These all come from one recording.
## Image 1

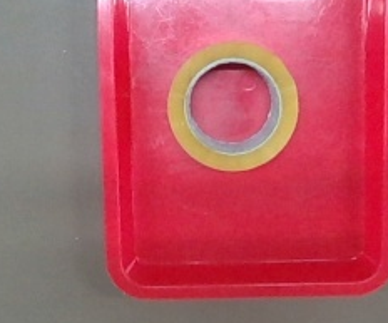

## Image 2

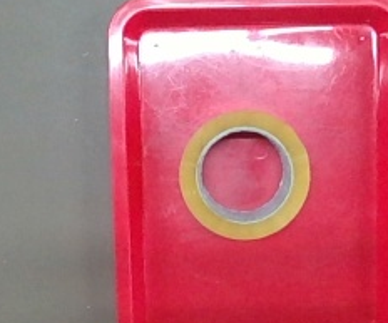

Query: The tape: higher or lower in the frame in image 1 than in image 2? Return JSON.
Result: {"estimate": "higher"}
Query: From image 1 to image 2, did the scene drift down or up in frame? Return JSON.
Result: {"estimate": "down"}
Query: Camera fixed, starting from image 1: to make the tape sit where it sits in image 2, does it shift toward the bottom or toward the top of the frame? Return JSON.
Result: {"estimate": "toward the bottom"}
